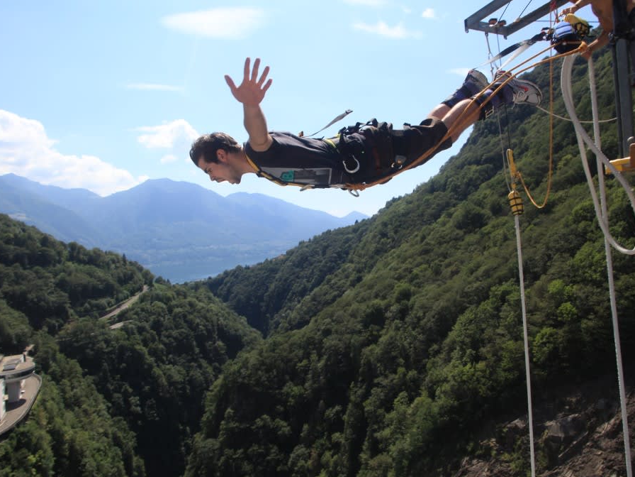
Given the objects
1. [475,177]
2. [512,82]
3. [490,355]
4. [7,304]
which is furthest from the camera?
[7,304]

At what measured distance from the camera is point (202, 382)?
228 feet

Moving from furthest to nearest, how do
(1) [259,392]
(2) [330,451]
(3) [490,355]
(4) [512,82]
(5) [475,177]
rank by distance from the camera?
(5) [475,177] → (1) [259,392] → (2) [330,451] → (3) [490,355] → (4) [512,82]

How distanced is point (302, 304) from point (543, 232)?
47.7m

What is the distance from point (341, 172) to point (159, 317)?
244 feet

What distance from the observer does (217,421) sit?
43.3 m

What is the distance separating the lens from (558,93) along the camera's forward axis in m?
33.2

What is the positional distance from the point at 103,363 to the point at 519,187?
5356 centimetres

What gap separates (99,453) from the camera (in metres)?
44.0

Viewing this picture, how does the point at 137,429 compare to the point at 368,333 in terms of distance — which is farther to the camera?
the point at 137,429

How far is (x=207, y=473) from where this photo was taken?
128 ft

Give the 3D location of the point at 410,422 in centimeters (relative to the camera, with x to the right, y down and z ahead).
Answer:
(504, 985, 2495)

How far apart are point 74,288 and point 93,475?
140 feet

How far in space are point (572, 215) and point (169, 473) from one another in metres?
54.9

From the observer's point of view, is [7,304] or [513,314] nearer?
[513,314]

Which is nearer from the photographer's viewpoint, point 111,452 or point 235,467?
point 235,467

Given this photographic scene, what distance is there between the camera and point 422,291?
36.7 metres

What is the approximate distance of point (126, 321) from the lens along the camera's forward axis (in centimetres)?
7115

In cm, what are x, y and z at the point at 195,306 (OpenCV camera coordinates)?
(-2050, 1156, 8059)

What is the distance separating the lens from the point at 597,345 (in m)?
16.8

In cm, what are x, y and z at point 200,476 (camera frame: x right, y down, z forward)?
(-971, 1984, 3996)

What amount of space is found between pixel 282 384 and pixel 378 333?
34.6ft

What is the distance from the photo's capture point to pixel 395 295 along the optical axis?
3885cm
